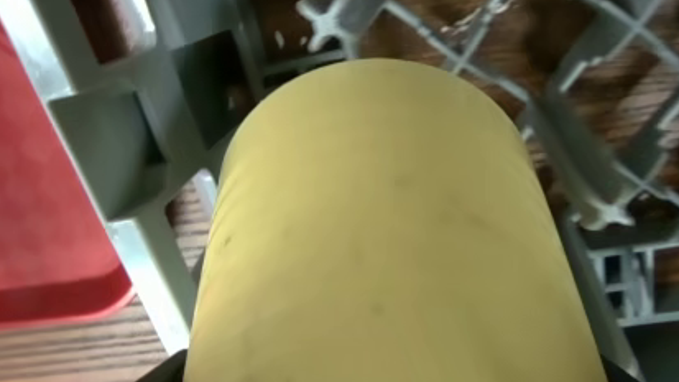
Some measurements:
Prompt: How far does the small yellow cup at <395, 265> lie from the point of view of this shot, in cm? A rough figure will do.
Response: ~7 cm

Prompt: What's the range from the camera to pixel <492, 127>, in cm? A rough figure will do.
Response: ~9 cm

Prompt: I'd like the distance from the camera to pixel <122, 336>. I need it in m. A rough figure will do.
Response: ~0.28 m

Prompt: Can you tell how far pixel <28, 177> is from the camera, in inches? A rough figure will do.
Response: ~10 in

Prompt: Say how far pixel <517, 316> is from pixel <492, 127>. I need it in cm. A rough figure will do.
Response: ~4 cm

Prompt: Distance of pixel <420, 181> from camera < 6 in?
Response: yes

